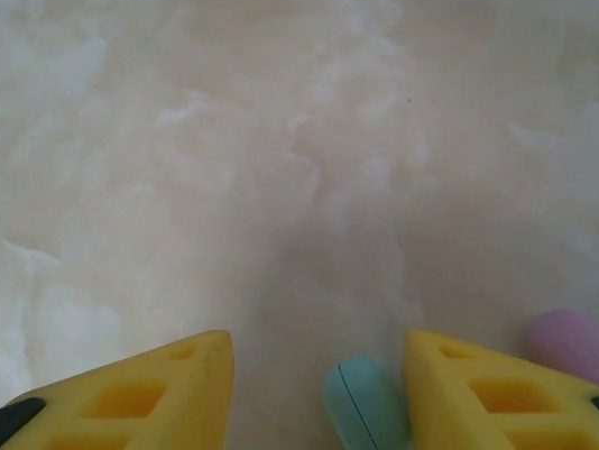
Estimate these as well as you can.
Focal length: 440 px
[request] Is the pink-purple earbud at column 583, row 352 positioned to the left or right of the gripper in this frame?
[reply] Compared with the jaws, the pink-purple earbud at column 583, row 352 is off to the right.
